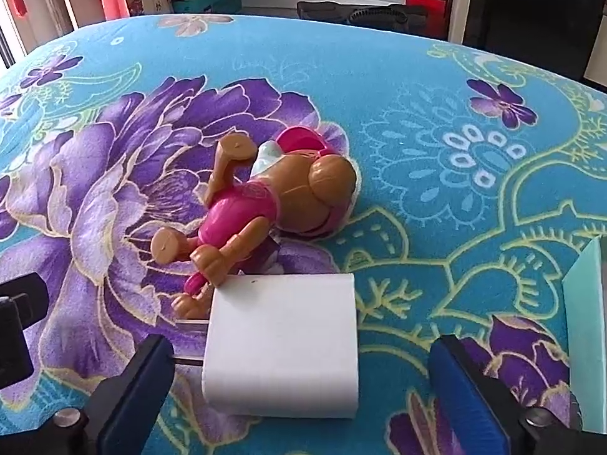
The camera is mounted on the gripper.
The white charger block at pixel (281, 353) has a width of 4.1 centimeters.
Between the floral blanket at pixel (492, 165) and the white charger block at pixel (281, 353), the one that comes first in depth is the white charger block.
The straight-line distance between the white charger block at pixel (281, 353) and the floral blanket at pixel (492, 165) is 13.6 centimeters.
